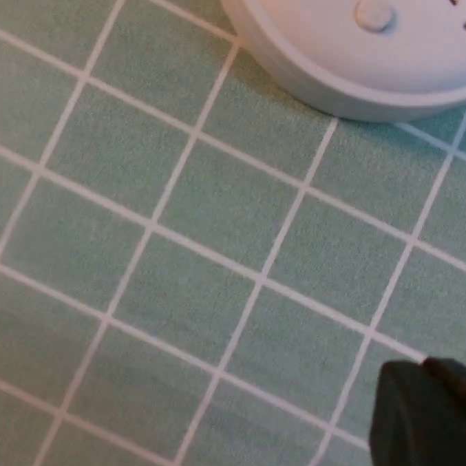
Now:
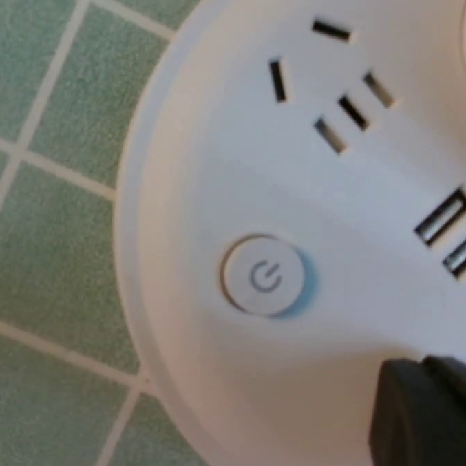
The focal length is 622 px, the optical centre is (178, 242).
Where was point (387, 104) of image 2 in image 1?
out of view
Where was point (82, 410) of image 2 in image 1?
[197, 66]
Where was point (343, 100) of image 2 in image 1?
out of view
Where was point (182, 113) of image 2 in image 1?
out of view
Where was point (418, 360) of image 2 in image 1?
on the gripper
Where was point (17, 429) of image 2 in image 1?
[159, 74]
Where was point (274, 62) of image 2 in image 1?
out of view
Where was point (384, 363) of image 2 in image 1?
on the gripper
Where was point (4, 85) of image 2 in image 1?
out of view
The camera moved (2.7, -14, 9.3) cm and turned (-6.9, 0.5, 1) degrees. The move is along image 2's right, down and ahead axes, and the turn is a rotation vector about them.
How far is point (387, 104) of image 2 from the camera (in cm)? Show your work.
Match in image 1: out of view, so can't triangulate
Estimated depth ≈ 11.8 cm
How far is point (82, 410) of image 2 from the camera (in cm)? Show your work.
Match in image 1: (197, 66)
Lens distortion: small
With the camera's turn undone = (197, 66) rotated by (6.9, -0.5, -1) degrees = (188, -18)
Disparity in y = -18 − 410 = -428 px
Pixels from centre = -18 − 242 = -260 px
Depth = (focal length × move down − pixels from centre × move ahead) / disparity = (622 × (-14) − (-260) × 9.3) / (-428) = (-8708 − (-2418)) / (-428) = -6290 / (-428) = 14.7 cm
